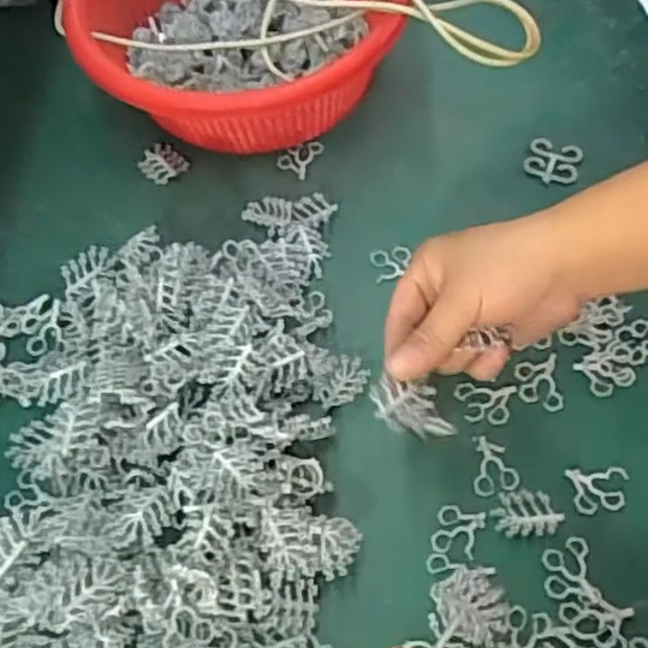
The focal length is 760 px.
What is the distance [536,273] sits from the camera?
0.359 m

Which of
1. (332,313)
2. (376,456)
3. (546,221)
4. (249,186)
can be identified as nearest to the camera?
(546,221)

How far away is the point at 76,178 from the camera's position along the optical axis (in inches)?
22.08

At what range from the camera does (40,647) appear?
396mm

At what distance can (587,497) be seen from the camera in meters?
0.406

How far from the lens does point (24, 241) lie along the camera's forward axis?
1.790ft

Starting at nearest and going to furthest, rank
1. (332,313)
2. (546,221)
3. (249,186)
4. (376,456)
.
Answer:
(546,221)
(376,456)
(332,313)
(249,186)

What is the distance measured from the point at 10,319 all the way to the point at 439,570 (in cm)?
30.9

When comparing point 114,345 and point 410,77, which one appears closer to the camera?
point 114,345

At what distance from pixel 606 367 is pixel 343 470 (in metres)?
0.167

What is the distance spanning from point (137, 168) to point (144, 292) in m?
0.135

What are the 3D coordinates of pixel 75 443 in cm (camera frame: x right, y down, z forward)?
(-13.2, 6.4, 42.1)

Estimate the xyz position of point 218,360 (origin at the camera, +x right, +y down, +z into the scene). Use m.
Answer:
(-0.058, 0.020, 0.435)

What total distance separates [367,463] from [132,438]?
131 mm

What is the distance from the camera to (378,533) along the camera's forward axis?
1.350 ft

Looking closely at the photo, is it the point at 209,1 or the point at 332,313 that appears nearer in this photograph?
the point at 332,313

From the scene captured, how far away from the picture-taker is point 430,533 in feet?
1.339

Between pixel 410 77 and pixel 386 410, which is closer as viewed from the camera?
pixel 386 410

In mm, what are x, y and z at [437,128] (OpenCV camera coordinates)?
(84, -144, 554)

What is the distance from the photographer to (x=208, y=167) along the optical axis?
21.86 inches

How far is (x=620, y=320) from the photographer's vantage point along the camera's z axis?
0.450 m

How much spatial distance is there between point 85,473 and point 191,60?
0.295m

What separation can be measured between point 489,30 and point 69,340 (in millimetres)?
312
